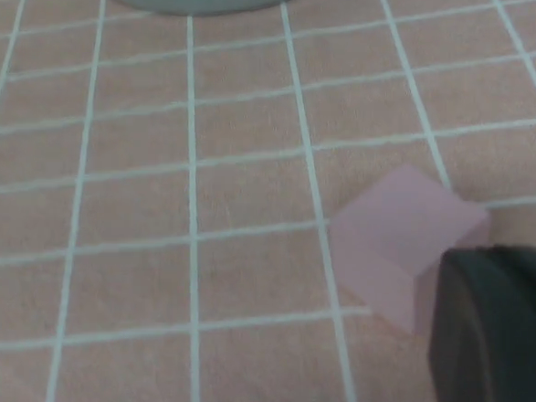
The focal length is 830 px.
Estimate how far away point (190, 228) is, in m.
0.316
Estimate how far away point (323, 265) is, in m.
0.291
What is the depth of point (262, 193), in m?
0.323
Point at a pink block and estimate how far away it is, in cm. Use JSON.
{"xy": [409, 220], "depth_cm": 25.7}
